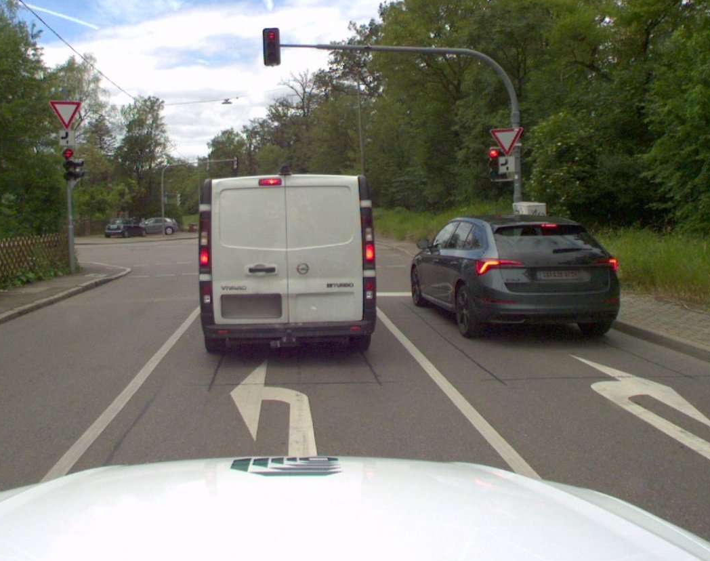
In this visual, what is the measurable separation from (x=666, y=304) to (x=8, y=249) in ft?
43.8

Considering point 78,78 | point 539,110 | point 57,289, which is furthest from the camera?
point 78,78

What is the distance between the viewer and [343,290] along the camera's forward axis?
22.2ft

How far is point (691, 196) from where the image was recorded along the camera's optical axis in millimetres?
17340

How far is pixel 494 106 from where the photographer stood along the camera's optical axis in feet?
86.8

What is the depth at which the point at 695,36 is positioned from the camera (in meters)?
16.1

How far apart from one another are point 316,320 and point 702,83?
14024mm

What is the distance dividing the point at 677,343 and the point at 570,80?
66.8 ft

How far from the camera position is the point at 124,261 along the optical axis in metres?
22.7

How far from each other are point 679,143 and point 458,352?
42.0 feet

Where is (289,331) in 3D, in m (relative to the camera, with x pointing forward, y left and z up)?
(6.55, 0.68, -0.48)

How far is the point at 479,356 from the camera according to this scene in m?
7.28

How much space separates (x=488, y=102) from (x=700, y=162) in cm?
948

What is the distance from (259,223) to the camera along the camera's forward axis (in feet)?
21.6

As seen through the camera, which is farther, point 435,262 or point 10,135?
point 10,135

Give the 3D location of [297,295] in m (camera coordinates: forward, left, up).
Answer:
(6.68, 0.62, -0.13)

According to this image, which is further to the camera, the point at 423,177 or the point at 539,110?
the point at 423,177

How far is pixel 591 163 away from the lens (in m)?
21.8

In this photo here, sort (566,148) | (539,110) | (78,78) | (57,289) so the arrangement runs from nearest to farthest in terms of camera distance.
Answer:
(57,289) → (566,148) → (539,110) → (78,78)

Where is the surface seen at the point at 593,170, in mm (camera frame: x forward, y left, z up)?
(21331, -7263, 3477)

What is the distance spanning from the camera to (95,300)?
39.6 feet

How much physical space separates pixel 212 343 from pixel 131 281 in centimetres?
929

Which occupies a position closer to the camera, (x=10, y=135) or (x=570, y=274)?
(x=570, y=274)
